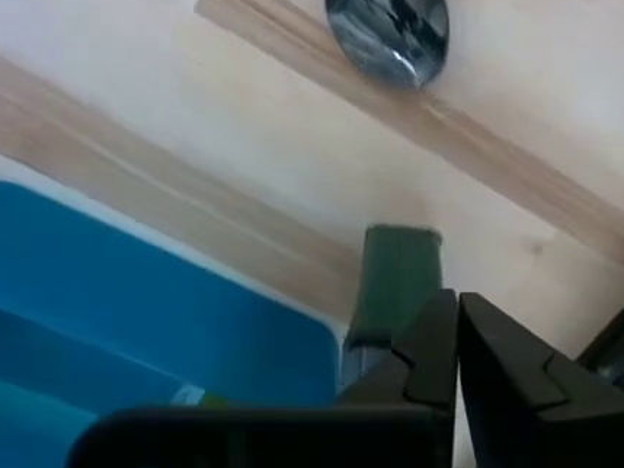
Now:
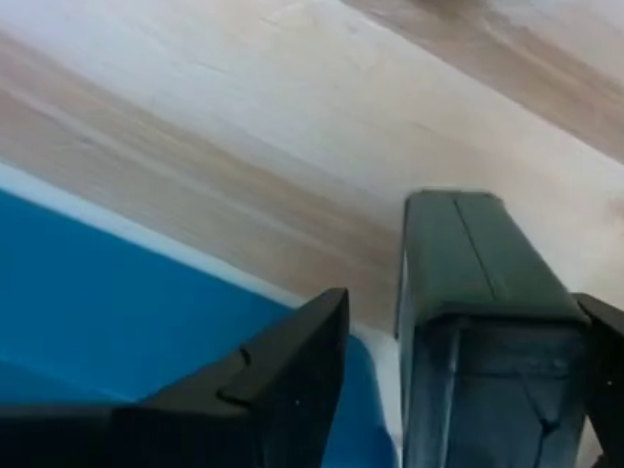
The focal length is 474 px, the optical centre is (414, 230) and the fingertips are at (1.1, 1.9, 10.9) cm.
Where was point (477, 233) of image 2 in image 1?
[406, 267]
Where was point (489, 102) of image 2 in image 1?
[431, 163]
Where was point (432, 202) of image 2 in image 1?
[383, 238]
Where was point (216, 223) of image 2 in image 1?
[222, 237]
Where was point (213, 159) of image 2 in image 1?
[219, 191]
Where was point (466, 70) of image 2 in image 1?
[413, 139]
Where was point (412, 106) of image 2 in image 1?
[373, 163]
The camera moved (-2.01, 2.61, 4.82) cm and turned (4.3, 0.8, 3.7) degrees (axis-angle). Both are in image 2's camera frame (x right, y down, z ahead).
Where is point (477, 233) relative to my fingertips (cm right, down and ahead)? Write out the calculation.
In image 1: (406, 267)
Lens distortion: small
Without the rotation = (406, 267) rotated by (-4.3, -0.8, -3.7) degrees = (403, 304)
Disparity in x = 403 - 477 = -74 px
Pixels from centre = 403 - 414 = -11 px
Depth = (focal length * move right - pixels from centre * move ahead) / disparity = (474 * (-2.01) - (-11) * 4.82) / (-74) = (-952.74 - (-53.02)) / (-74) = -899.72 / (-74) = 12.2 cm
Right of the camera = (x - centre x) * depth / focal length = (477 - 414) * 12.2 / 474 = 1.6 cm
Down from the camera = (y - centre y) * depth / focal length = (233 - 230) * 12.2 / 474 = 0.1 cm
Offset = (right, down, depth) - fingertips = (1.6, 0.1, 12.2) - (1.1, 1.9, 10.9) = (0.5, -1.8, 1.3) cm
Would the fingertips close on that exact spot? no
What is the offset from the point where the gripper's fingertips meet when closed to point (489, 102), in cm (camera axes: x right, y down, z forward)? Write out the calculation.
In image 1: (431, 163)
Lens distortion: small
Without the rotation = (431, 163) rotated by (-4.3, -0.8, -3.7) degrees = (421, 198)
Disparity in y = 198 - 102 = 96 px
Pixels from centre = 198 - 230 = -32 px
Depth = (focal length * move down - pixels from centre * move ahead) / disparity = (474 * 2.61 - (-32) * 4.82) / 96 = (1237.14 - (-154.24)) / 96 = 1391.38 / 96 = 14.5 cm
Right of the camera = (x - centre x) * depth / focal length = (489 - 414) * 14.5 / 474 = 2.3 cm
Down from the camera = (y - centre y) * depth / focal length = (102 - 230) * 14.5 / 474 = -3.9 cm
Offset = (right, down, depth) - fingertips = (2.3, -3.9, 14.5) - (1.1, 1.9, 10.9) = (1.2, -5.8, 3.6) cm
Would the fingertips close on that exact spot? no
